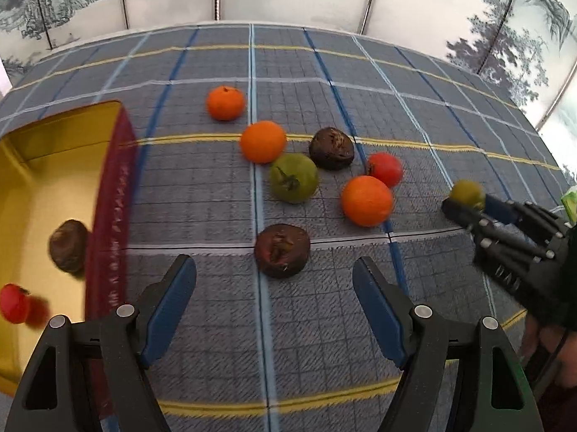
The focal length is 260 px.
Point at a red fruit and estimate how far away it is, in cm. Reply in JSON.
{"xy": [384, 166], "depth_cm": 19.5}
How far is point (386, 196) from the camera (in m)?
0.173
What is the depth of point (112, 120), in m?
0.196
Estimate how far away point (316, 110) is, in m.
0.267
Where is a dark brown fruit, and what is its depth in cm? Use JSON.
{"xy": [282, 245], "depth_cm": 15.2}
